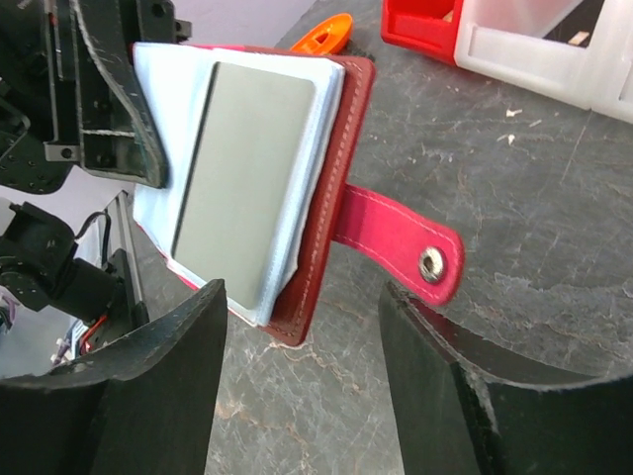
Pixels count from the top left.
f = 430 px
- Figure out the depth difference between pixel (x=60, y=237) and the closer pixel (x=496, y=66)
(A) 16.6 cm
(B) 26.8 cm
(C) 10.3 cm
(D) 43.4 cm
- (A)
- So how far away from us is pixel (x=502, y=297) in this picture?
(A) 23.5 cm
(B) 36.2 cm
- (A)
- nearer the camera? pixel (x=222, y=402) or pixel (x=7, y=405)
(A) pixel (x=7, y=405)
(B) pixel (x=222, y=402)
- (A)
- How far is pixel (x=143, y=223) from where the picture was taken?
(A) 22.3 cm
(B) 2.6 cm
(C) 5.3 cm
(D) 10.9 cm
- (A)
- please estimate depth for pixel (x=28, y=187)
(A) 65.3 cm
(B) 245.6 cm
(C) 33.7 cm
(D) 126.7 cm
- (C)
